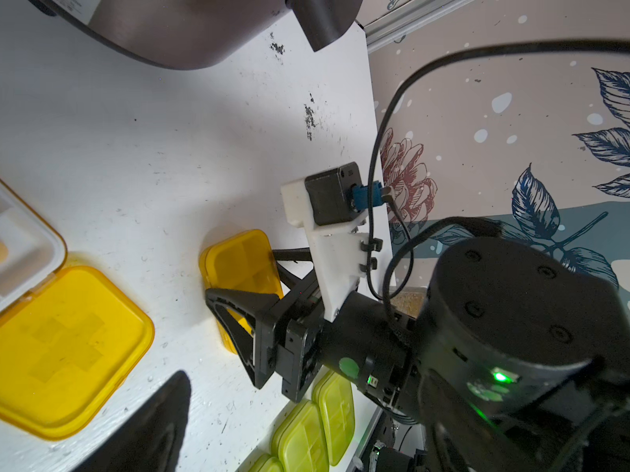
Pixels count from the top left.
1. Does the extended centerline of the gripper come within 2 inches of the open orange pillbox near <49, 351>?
No
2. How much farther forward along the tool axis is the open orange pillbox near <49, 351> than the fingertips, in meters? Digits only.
0.041
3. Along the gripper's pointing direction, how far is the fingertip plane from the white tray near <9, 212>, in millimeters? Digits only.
58
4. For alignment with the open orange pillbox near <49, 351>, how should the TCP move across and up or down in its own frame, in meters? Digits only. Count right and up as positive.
(-0.141, -0.034)
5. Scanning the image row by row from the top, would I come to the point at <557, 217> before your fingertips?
Yes
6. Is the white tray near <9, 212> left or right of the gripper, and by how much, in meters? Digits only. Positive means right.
-0.145
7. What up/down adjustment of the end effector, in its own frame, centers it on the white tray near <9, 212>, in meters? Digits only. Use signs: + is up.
0.036
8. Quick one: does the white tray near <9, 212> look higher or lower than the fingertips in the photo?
Higher
